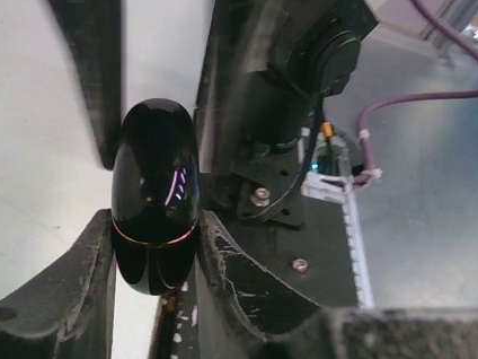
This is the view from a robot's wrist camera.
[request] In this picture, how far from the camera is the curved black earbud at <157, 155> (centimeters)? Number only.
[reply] 12.6
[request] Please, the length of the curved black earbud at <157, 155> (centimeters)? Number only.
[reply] 5.5
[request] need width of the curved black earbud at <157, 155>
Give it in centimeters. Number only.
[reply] 2.2
